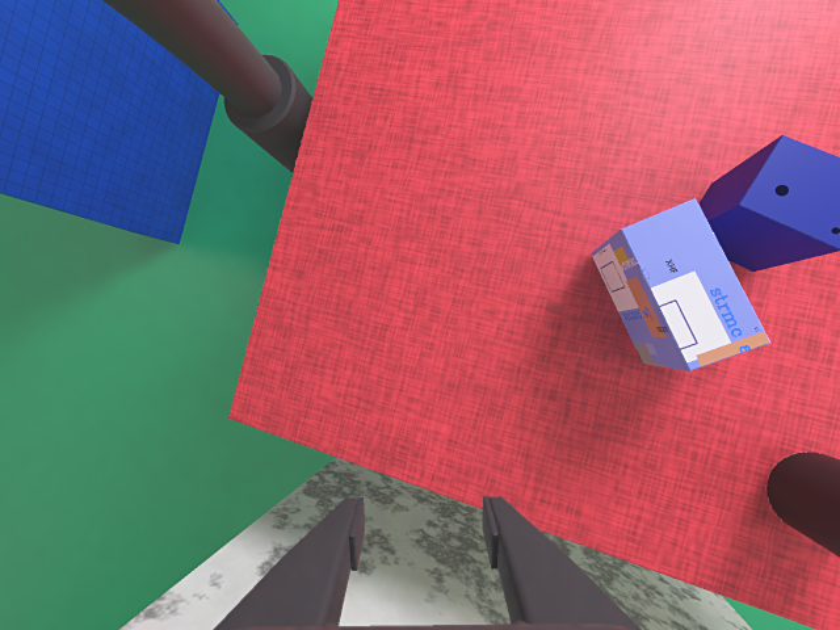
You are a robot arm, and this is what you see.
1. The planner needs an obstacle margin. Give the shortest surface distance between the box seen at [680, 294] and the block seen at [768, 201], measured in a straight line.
2 cm
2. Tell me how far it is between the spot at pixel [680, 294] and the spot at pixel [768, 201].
8 cm
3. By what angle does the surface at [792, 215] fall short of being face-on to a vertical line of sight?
0°
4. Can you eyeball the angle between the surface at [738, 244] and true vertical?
0°
